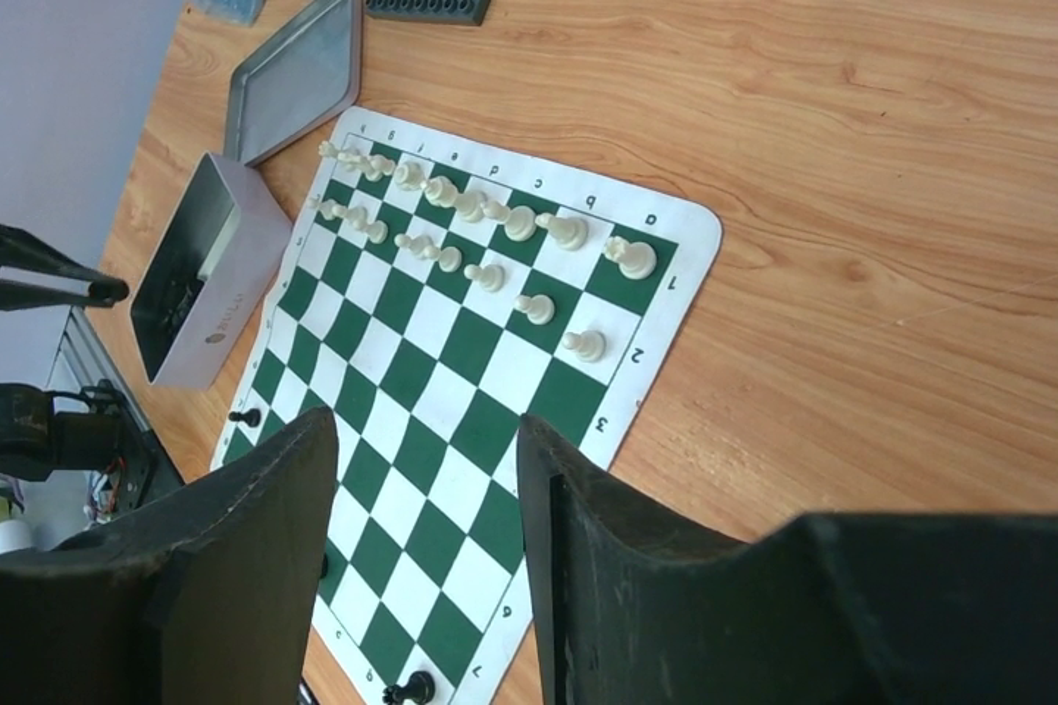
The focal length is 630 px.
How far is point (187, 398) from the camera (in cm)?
61.0
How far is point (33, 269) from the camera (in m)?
0.41
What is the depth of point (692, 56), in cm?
30.2
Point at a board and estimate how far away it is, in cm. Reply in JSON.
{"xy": [406, 348], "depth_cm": 40.6}
